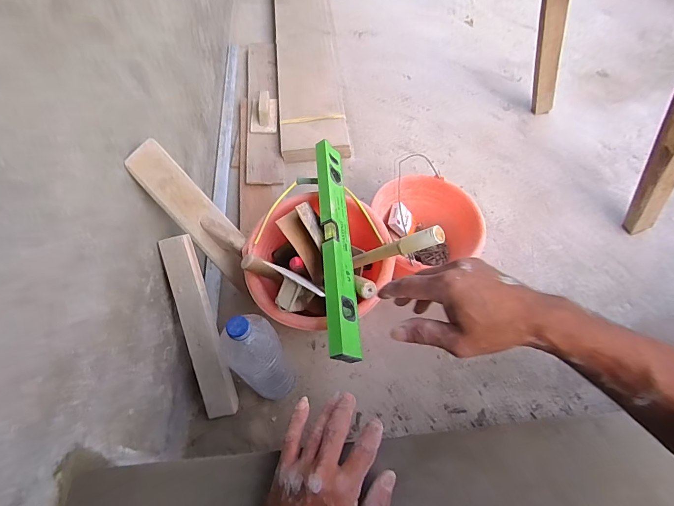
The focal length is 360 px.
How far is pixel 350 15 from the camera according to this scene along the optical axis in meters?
1.447

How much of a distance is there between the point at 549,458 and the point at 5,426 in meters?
0.537

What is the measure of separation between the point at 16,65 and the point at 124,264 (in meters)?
0.267

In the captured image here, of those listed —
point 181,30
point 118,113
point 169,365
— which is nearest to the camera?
point 118,113

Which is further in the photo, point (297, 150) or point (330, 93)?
point (330, 93)

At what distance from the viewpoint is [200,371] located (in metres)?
0.682

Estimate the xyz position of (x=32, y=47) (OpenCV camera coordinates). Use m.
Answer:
(-0.334, -0.225, 0.397)

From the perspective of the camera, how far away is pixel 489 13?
1.450 m

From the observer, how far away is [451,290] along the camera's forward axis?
0.326 m

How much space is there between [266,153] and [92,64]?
553mm

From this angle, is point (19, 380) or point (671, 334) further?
point (671, 334)

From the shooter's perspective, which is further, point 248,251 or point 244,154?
point 244,154

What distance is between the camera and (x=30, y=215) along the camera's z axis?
0.371m

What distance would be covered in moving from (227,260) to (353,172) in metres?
0.468

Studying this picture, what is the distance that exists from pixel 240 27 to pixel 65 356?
142.9 centimetres

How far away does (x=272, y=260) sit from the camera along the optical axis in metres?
0.758

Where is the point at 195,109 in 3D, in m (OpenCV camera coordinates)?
(-0.360, -0.363, 0.921)

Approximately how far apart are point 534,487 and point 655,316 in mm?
627

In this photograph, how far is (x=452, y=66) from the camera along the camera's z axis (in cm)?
128.2

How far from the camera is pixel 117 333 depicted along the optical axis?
50.4cm

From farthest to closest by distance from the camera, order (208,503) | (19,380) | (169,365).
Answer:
(169,365), (208,503), (19,380)

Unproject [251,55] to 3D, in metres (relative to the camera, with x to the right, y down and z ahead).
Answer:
(-0.306, -0.707, 1.298)

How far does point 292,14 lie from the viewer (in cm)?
135.4
